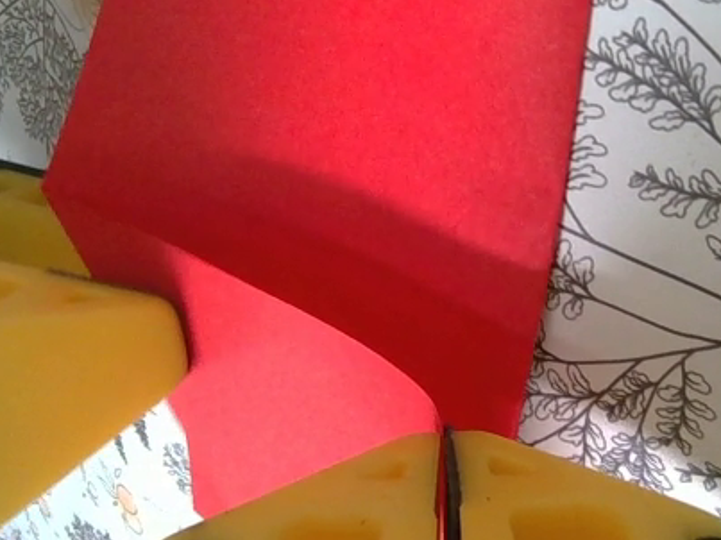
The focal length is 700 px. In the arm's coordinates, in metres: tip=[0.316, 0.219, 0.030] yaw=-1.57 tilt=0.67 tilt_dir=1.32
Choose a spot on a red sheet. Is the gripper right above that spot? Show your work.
Red sheet: pixel (331, 81)
Spot straight below the gripper: (513, 404)
Error right in the picture: about -0.032 m
Error up in the picture: about 0.047 m
Picture right, in the arm's axes = (cos(yaw), sin(yaw)) = (cos(-1.57), sin(-1.57)) = (0.001, -1.000)
Picture up, in the arm's axes = (-sin(yaw), cos(yaw)) = (1.000, 0.001)
Move = error right * picture right + error up * picture up = -0.032 * (0.001, -1.000) + 0.047 * (1.000, 0.001) = (0.047, 0.032) m
New position = tip + move = (0.316, 0.219) + (0.047, 0.032) = (0.363, 0.251) m
Length of the move = sqrt(0.047^2 + 0.032^2) = 0.057 m
Lined up (within 0.02 m)? 0.057 >= 0.02, so no
